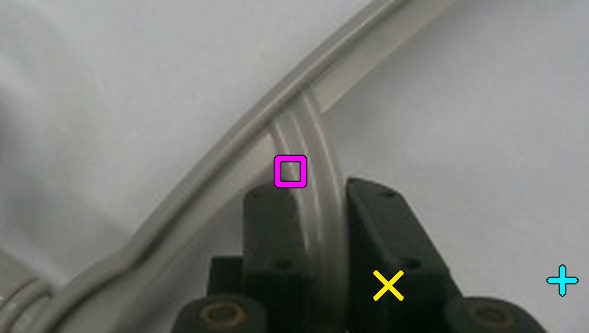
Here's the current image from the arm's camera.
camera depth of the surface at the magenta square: 95 mm
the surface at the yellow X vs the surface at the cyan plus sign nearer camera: the surface at the yellow X
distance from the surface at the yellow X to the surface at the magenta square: 28 mm
